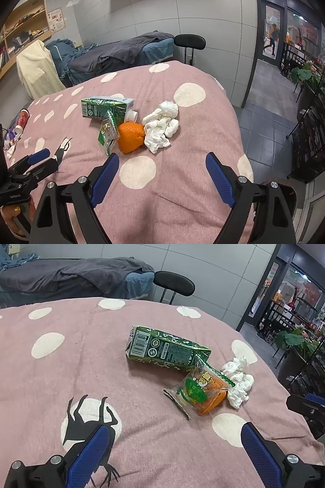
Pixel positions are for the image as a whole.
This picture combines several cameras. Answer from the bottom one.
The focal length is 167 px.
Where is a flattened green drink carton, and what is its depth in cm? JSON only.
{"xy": [167, 350], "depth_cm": 22.7}
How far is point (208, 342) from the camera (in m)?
0.34
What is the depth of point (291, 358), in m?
1.81
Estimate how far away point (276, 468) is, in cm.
6.3
